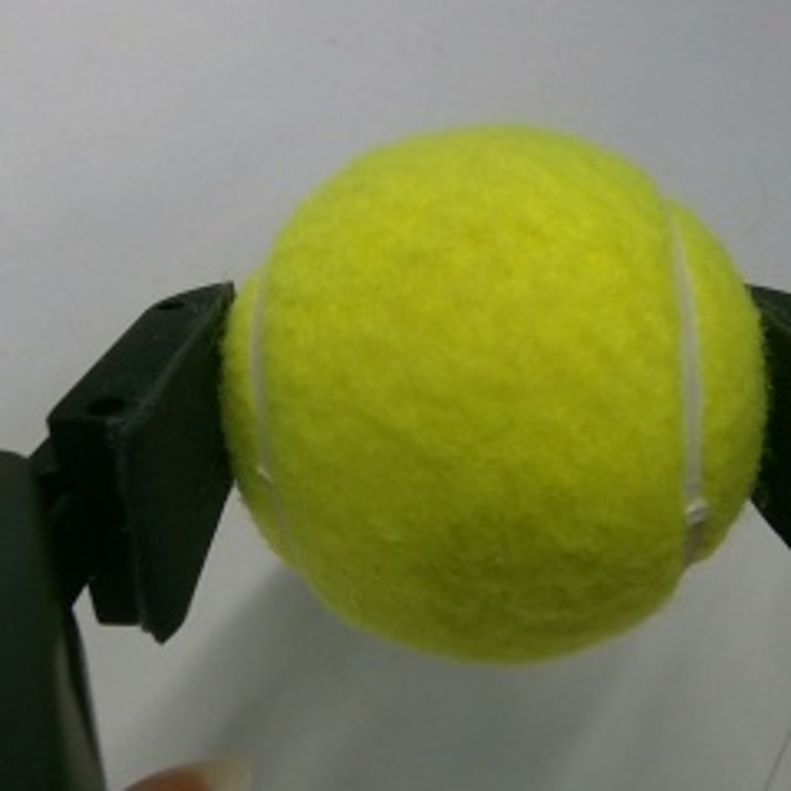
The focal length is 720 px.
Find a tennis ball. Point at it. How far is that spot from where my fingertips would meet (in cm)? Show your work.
Where the fingertips would meet: at (466, 364), depth ≈ 10.8 cm
Tennis ball: at (496, 367), depth ≈ 5.6 cm
Ahead = object depth − fingertip depth = 5.6 − 10.8 = -5.2 cm
Right of the fingertips ≈ 0.0 cm
Down from the fingertips ≈ 0.2 cm
Total distance = √(ahead² + right² + down²) = √((-5.2)² + 0.0² + 0.2²) = 5.2 cm
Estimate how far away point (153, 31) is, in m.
0.219
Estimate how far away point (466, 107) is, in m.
0.227
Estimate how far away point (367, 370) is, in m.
0.059
